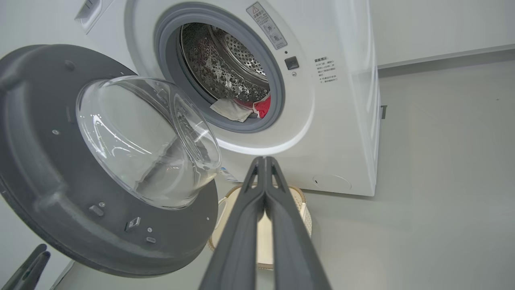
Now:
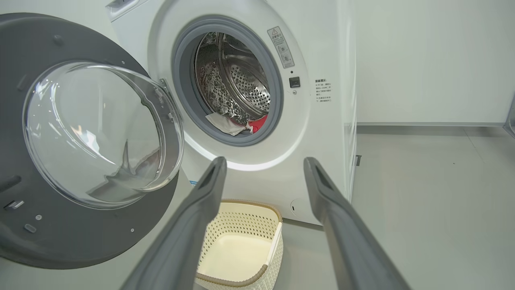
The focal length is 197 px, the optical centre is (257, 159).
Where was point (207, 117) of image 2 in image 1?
[211, 107]
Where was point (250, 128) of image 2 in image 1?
[257, 112]
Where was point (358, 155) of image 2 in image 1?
[383, 106]
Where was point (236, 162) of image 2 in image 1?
[251, 147]
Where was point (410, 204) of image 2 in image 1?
[443, 157]
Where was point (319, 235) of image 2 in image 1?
[342, 202]
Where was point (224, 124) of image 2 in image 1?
[231, 110]
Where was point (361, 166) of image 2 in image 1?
[387, 118]
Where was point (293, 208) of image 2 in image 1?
[315, 181]
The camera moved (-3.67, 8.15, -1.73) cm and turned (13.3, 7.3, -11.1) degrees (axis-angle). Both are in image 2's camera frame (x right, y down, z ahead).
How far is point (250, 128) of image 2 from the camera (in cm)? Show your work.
In image 1: (257, 112)
Lens distortion: small
With the camera's turn undone = (257, 112) rotated by (-13.3, -7.3, 11.1) degrees = (237, 157)
Shift in y = 157 - 128 = 29 px
Pixels from centre = 157 - 159 = -2 px
Depth = (focal length * move down - pixels from centre * move ahead) / shift = (197 * 8.15 - (-2) * (-1.73)) / 29 = (1605.55 - 3.46) / 29 = 1602.09 / 29 = 55.2 cm
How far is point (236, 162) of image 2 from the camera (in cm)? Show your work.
In image 1: (251, 147)
Lens distortion: small
With the camera's turn undone = (251, 147) rotated by (-13.3, -7.3, 11.1) degrees = (223, 190)
Shift in y = 190 - 162 = 28 px
Pixels from centre = 190 - 159 = 31 px
Depth = (focal length * move down - pixels from centre * move ahead) / shift = (197 * 8.15 - 31 * (-1.73)) / 28 = (1605.55 - (-53.63)) / 28 = 1659.18 / 28 = 59.3 cm
